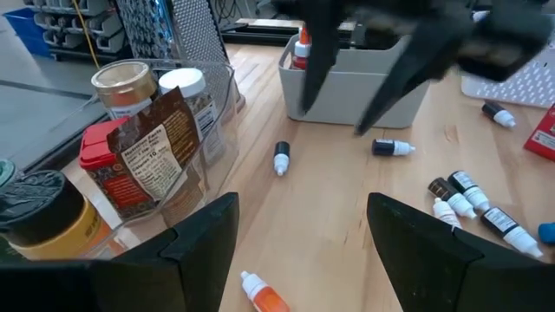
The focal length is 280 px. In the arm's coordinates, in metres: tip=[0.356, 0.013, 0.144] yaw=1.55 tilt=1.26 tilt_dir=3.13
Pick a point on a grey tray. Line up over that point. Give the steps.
Grey tray: pixel (357, 74)
Going straight down, the gripper lands: below the image
Error right in the image ≈ 0.075 m
Error up in the image ≈ 0.233 m
Image right, in the arm's axes = (cos(yaw), sin(yaw)) = (cos(1.55), sin(1.55)) = (0.021, 1.000)
Image up, in the arm's axes = (-sin(yaw), cos(yaw)) = (-1.000, 0.021)
Move = error right × image right + error up × image up = 0.075 × (0.021, 1.000) + 0.233 × (-1.000, 0.021) = (-0.231, 0.080) m
New position = tip + move = (0.356, 0.013) + (-0.231, 0.080) = (0.125, 0.093) m
Length of the move = √((-0.231)² + 0.080²) = 0.244 m
Lined up before moving (within 0.02 m)? 0.244 ≥ 0.02, so no
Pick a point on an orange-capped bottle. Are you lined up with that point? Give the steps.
Orange-capped bottle: pixel (253, 287)
Going straight down, the gripper lands: below the image
Error right in the image ≈ -0.035 m
Error up in the image ≈ 0.036 m
Image right, in the arm's axes = (cos(yaw), sin(yaw)) = (cos(1.55), sin(1.55)) = (0.021, 1.000)
Image up, in the arm's axes = (-sin(yaw), cos(yaw)) = (-1.000, 0.021)
Move = error right × image right + error up × image up = -0.035 × (0.021, 1.000) + 0.036 × (-1.000, 0.021) = (-0.037, -0.034) m
New position = tip + move = (0.356, 0.013) + (-0.037, -0.034) = (0.319, -0.021) m
Length of the move = √((-0.037)² + (-0.034)²) = 0.050 m
Lined up (within 0.02 m)? 0.050 ≥ 0.02, so no
